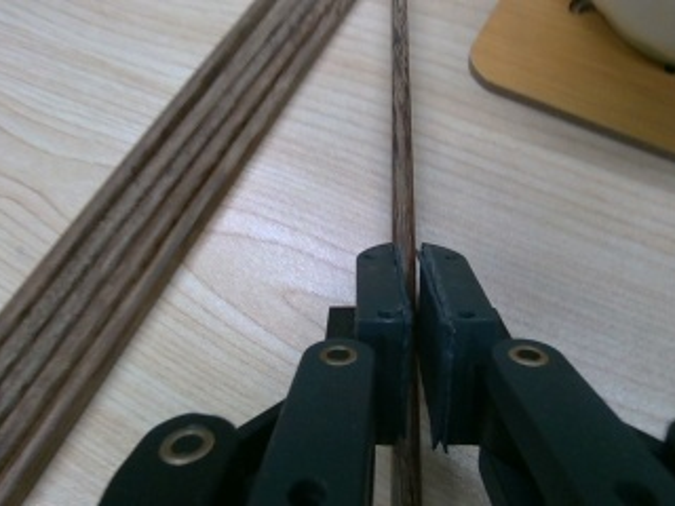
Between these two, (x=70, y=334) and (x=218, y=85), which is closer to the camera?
(x=70, y=334)

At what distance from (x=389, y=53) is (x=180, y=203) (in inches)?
3.27

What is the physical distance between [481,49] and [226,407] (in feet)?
0.429

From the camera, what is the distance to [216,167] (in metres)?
0.141

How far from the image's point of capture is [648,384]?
10.5 cm

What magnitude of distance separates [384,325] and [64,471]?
95mm

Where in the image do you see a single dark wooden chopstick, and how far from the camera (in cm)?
[401,127], 13.7 cm

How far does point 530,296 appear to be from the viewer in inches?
4.60

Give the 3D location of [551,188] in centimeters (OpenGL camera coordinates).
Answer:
(6.1, 1.8, -12.7)

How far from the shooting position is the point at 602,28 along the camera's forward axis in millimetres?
140

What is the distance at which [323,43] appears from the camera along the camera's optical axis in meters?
0.156

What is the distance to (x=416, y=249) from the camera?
10.8 cm

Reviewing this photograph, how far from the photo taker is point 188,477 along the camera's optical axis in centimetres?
5.2

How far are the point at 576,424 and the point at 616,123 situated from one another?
0.357 feet

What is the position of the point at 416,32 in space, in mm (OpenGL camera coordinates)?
(27, 75, -154)

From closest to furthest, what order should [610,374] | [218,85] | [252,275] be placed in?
1. [610,374]
2. [252,275]
3. [218,85]

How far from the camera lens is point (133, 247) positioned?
132mm

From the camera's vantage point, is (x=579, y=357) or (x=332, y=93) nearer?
(x=579, y=357)
